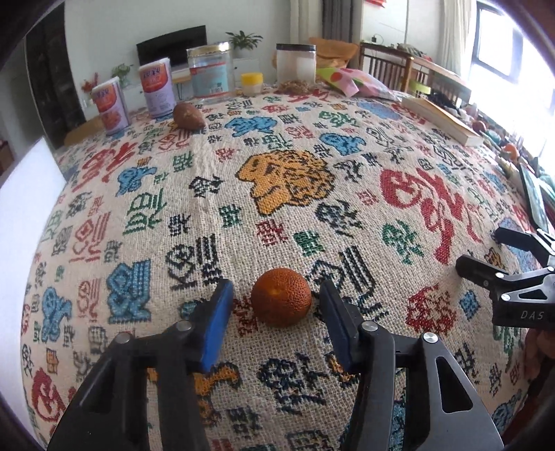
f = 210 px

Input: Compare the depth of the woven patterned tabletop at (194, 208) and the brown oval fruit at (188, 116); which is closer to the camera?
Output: the woven patterned tabletop
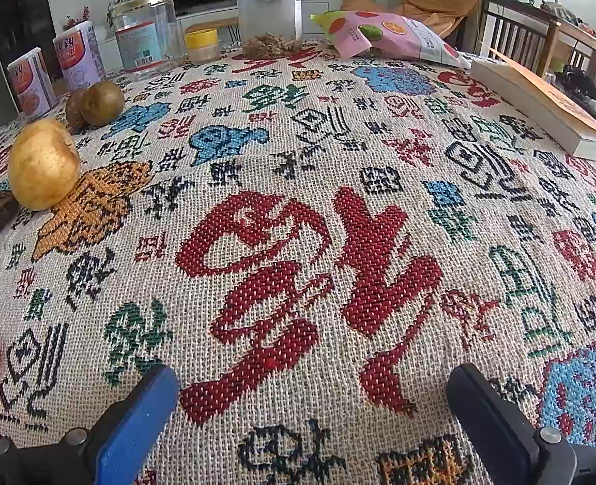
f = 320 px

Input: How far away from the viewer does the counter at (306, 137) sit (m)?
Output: 0.221 m
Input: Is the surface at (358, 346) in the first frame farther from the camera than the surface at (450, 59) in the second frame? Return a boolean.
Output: false
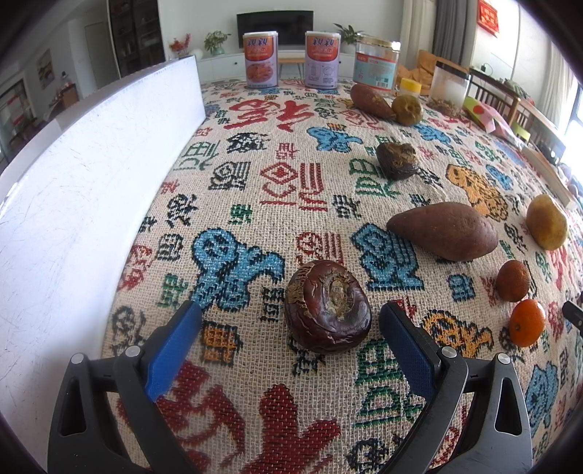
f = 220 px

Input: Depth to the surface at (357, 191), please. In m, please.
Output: 0.172 m
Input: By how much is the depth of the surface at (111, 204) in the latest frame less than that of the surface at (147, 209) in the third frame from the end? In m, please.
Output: 0.063 m
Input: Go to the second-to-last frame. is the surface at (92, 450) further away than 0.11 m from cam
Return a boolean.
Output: false
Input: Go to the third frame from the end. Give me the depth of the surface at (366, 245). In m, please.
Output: 0.148 m
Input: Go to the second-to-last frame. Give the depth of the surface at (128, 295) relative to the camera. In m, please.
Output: 0.135 m
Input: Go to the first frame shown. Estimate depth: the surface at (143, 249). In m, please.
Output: 0.148 m
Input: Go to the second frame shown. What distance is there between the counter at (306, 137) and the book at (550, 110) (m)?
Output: 0.264 m
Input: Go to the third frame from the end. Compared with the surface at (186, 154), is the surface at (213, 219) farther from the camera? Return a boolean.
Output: false
